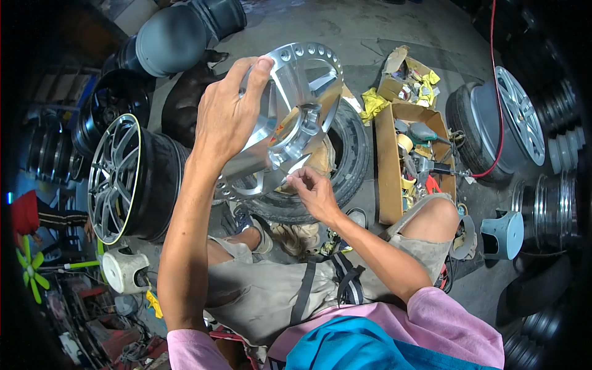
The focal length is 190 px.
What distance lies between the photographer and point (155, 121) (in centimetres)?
87.9

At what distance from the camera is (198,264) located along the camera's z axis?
0.208m

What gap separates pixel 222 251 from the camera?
0.332m

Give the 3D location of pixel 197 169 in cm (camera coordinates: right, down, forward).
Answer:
(-11.4, -2.5, 18.4)

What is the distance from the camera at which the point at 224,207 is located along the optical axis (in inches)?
30.36

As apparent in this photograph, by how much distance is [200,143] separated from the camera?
18.5 centimetres

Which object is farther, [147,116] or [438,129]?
[147,116]

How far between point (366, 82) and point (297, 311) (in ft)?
3.150

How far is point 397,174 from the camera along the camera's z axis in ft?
1.966

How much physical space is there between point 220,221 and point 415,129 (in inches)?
35.23

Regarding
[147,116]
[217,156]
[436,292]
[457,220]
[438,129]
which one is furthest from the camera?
[147,116]

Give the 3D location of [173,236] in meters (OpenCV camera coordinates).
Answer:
(-0.152, 0.052, 0.183)

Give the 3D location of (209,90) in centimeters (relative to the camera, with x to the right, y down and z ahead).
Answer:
(-10.6, -11.8, 17.7)

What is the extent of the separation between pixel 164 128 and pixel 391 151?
3.640 ft

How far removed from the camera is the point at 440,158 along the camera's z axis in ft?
2.072

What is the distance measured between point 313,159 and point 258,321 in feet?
1.479

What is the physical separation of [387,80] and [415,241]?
0.647m

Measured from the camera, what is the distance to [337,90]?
38.8cm

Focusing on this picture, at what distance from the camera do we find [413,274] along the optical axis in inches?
11.39

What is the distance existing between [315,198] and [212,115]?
25.9 cm

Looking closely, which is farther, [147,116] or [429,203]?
[147,116]

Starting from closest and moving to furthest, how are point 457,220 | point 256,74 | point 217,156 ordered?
point 256,74, point 217,156, point 457,220

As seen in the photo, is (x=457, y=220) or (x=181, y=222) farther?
(x=457, y=220)
